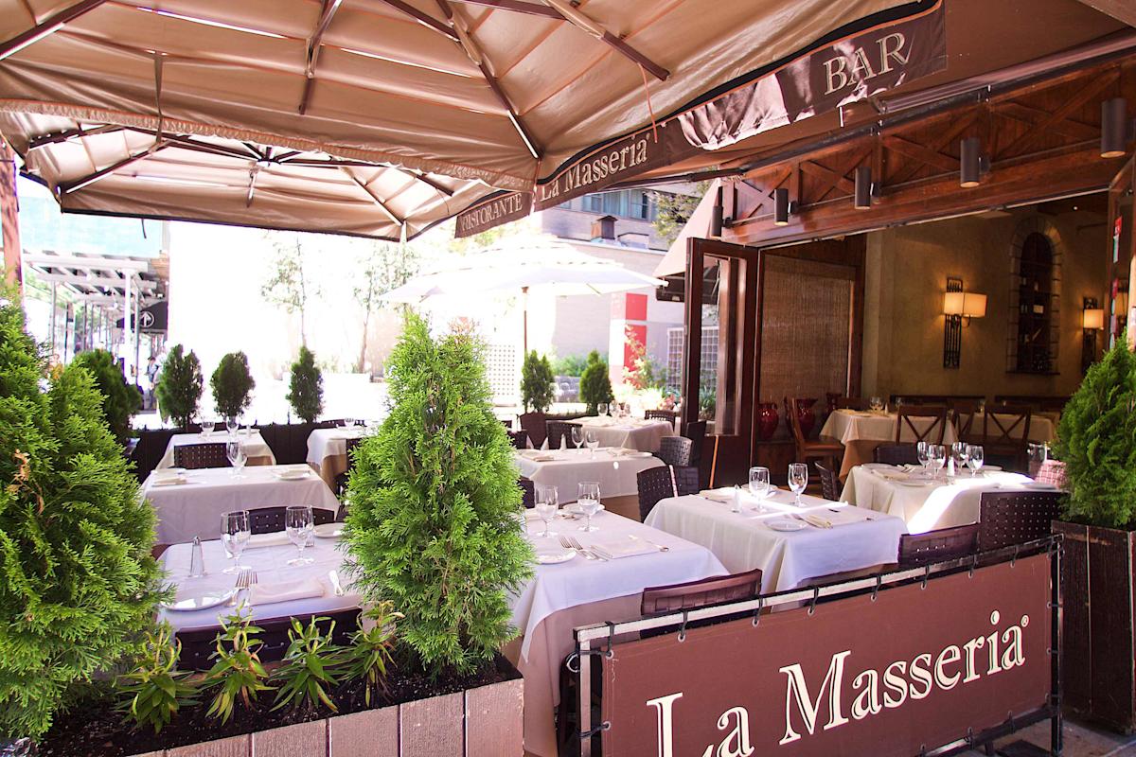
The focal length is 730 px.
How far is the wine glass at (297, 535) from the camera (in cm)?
290.6
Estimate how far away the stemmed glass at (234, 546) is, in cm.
271.1
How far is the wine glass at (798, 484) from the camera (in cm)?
407.8
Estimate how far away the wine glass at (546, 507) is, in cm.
337.9
